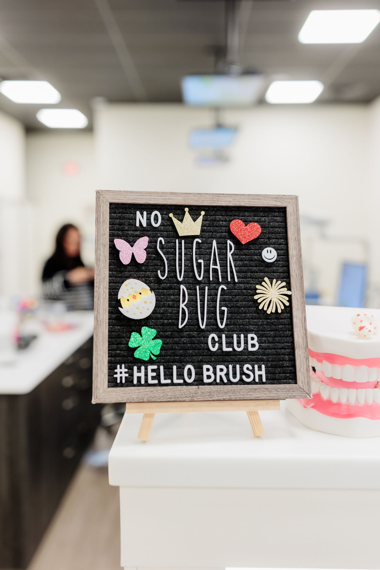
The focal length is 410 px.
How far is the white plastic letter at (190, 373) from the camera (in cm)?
62.1
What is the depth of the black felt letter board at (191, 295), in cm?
64.5
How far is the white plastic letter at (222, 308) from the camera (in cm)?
64.5
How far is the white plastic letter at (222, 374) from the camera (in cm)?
62.6
